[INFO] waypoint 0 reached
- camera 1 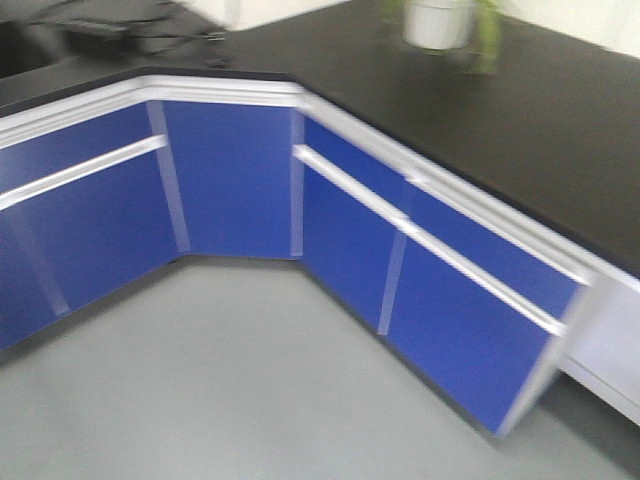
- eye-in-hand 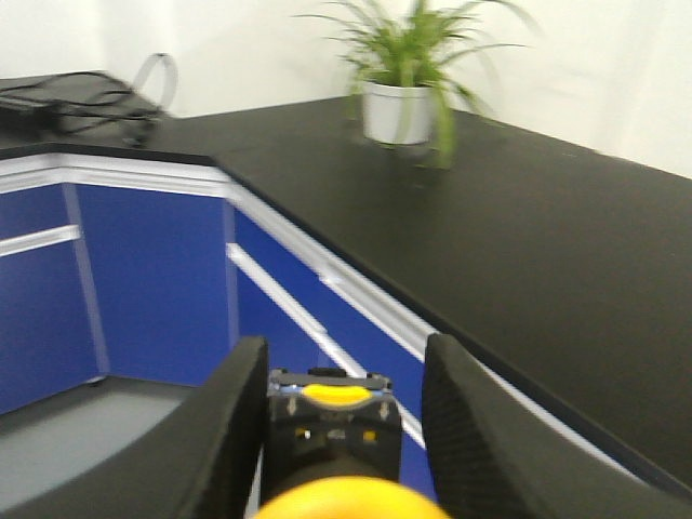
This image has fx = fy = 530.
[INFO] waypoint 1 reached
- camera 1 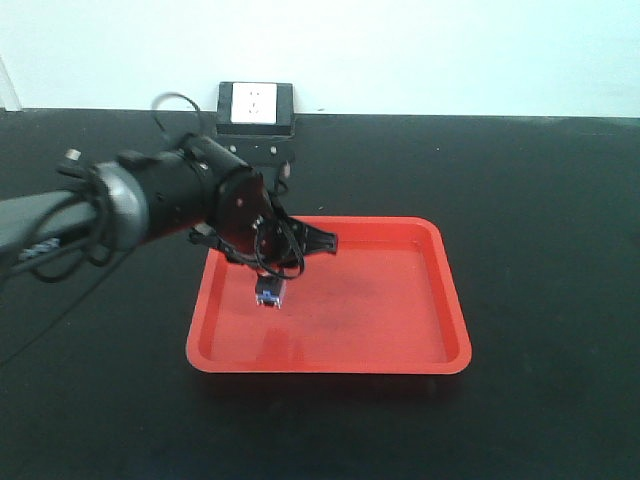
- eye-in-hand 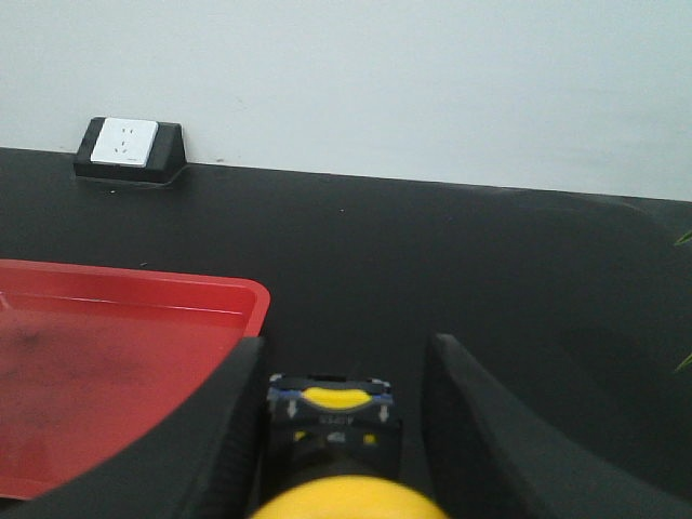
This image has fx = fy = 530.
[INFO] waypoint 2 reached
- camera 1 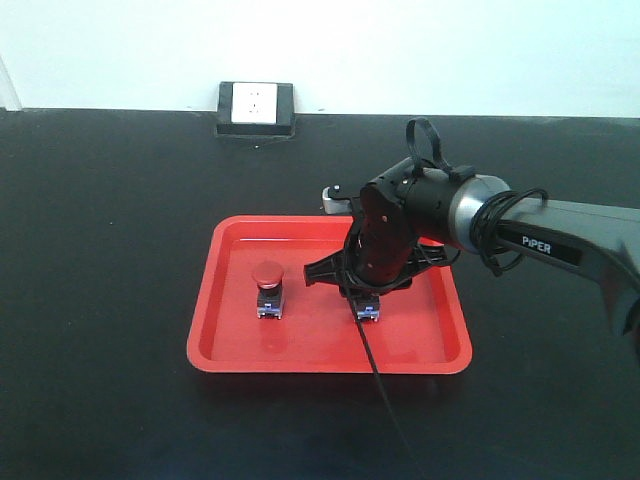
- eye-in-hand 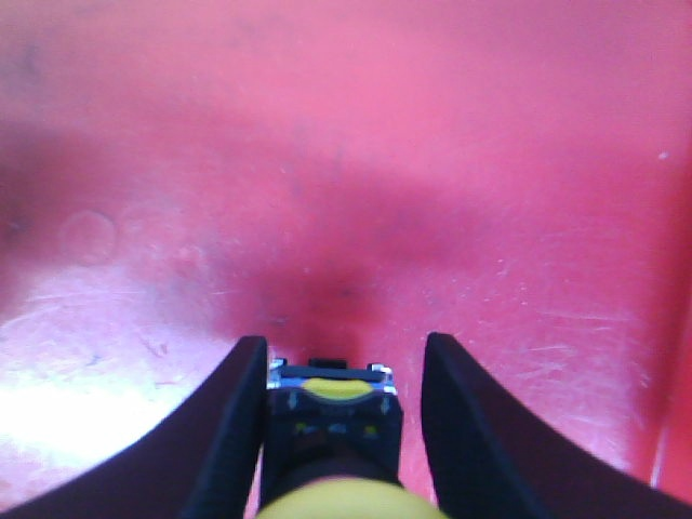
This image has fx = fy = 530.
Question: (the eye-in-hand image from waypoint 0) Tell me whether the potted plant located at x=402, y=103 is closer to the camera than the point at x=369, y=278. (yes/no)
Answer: no

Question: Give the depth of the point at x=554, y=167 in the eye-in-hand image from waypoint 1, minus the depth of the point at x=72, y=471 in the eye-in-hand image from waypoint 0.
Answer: -0.506 metres

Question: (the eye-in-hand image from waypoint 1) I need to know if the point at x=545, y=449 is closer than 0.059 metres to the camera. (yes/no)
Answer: no

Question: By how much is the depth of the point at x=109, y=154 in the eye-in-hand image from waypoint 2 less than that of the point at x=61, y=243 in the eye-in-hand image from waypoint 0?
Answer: 1.122 metres

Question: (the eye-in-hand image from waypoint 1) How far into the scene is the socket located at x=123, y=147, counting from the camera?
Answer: 0.847 metres

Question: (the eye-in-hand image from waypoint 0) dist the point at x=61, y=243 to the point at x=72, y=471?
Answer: 0.591 metres

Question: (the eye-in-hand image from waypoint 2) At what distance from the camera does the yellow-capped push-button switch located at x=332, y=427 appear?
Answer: 0.106 metres

